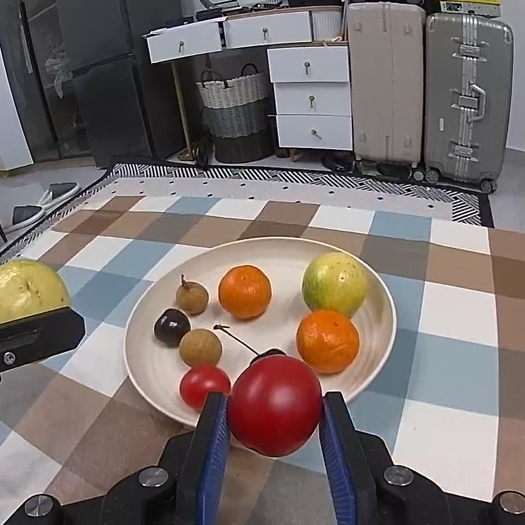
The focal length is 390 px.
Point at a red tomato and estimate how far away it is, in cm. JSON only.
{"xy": [274, 406], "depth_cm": 11.8}
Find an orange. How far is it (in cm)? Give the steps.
Location: (326, 335)
Edge pixels: (303, 318), (351, 362)
Size in the image = sqrt((351 - 303)^2 + (362 - 318)^2) = 65 px
Real size: about 4.6 cm
Depth = focal length * real size / size in the image = 390 * 4.6 / 65 = 27.6 cm
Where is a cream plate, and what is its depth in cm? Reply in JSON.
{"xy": [155, 367], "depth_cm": 31.0}
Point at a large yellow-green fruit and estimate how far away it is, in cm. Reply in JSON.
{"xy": [26, 287], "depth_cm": 14.5}
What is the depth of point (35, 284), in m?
0.146
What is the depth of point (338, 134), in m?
1.795
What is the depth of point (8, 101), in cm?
240.7
